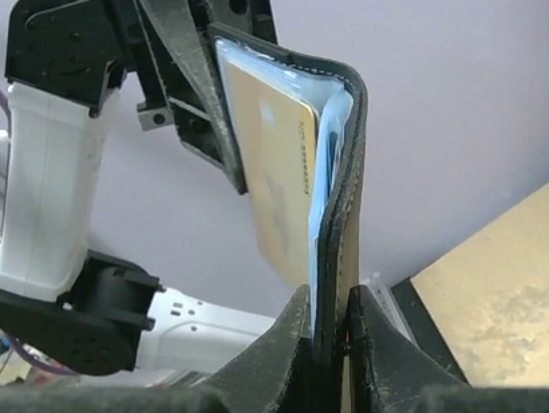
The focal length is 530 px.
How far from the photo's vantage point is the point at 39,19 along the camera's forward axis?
1.056 feet

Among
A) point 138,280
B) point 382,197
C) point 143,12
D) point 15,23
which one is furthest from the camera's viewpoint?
point 382,197

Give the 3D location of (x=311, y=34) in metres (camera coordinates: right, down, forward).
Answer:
(0.047, -0.213, 0.665)

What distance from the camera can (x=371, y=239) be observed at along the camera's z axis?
2.602 ft

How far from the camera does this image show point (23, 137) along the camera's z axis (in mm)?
369

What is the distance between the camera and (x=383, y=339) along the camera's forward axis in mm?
99

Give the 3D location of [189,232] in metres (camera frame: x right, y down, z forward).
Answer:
(-0.118, 0.038, 0.764)

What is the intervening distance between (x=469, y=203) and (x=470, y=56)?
0.706 ft

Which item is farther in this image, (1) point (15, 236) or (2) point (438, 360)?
(2) point (438, 360)

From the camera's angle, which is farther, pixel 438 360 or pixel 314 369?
pixel 438 360

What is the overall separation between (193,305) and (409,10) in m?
0.448

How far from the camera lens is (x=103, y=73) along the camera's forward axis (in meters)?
0.338

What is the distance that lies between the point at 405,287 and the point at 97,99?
1.824 ft

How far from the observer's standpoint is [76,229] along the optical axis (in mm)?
417

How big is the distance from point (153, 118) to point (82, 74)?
0.083 metres

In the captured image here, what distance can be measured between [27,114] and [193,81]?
7.07 inches

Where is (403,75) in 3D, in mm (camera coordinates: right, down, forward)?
(172, -172, 692)

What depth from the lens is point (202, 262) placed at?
2.581 feet

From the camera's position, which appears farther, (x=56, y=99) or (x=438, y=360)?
(x=438, y=360)

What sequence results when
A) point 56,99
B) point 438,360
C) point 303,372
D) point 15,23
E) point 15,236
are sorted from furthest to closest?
point 438,360, point 15,236, point 56,99, point 15,23, point 303,372

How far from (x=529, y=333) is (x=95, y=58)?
0.514 metres

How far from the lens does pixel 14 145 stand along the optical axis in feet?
1.227

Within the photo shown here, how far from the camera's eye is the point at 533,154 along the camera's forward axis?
74.5cm
